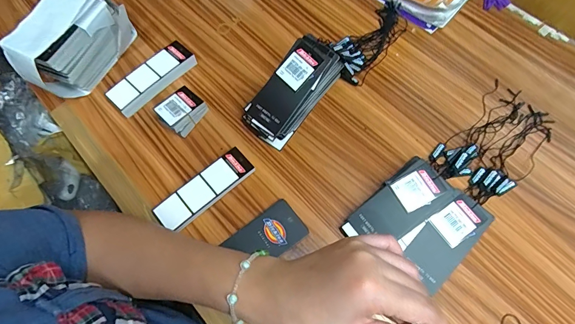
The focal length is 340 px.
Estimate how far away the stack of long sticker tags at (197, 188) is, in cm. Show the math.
Endpoints: (160, 224), (245, 156)
Real span ≈ 12.6 cm
Apparent span = √((245 − 160)² + (224 − 156)²) = 109 px
Distance from the camera = focal length × real span / apparent span = 340 × 12.6 / 109 = 39.3 cm
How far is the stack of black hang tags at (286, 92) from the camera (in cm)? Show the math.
Endpoints: (327, 45), (257, 136)
Real span ≈ 14.0 cm
Apparent span = √((327 − 257)² + (136 − 45)²) = 115 px
Distance from the camera = focal length × real span / apparent span = 340 × 14.0 / 115 = 41.4 cm
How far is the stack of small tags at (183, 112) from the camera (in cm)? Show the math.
Endpoints: (157, 104), (190, 132)
Real span ≈ 5.4 cm
Apparent span = √((190 − 157)² + (132 − 104)²) = 43 px
Distance from the camera = focal length × real span / apparent span = 340 × 5.4 / 43 = 42.7 cm
